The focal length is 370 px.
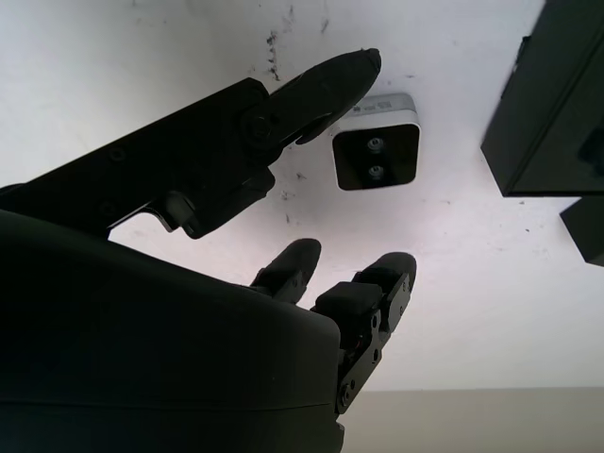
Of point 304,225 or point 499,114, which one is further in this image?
point 304,225

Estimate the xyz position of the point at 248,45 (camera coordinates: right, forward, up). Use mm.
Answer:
(-27, 160, 79)

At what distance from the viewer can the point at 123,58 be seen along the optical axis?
0.164m

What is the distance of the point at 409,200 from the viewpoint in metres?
0.241

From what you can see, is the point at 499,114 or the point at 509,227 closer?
the point at 499,114

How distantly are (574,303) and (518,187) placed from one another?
267mm

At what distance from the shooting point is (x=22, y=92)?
0.176 m

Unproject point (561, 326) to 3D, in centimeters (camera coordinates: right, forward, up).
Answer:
(27.7, 40.5, -10.9)

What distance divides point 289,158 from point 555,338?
410 millimetres

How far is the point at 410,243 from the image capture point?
280mm

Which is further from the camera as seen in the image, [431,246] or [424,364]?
[424,364]

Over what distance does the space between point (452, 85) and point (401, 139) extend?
35 millimetres

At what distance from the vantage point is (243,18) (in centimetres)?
15.1

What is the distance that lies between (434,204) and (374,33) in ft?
0.406

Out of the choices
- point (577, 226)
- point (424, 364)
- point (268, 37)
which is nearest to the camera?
point (268, 37)

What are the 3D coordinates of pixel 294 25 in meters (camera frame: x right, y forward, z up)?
(-0.006, 0.153, 0.084)

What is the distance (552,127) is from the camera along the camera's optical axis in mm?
147

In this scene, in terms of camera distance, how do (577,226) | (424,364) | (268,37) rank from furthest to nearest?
1. (424,364)
2. (577,226)
3. (268,37)

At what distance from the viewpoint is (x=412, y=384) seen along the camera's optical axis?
1.884 feet

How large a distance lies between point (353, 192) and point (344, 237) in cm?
4.7

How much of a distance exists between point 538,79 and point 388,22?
0.217 feet

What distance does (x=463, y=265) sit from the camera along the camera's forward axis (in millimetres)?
307

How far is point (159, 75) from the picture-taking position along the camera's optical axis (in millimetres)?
170
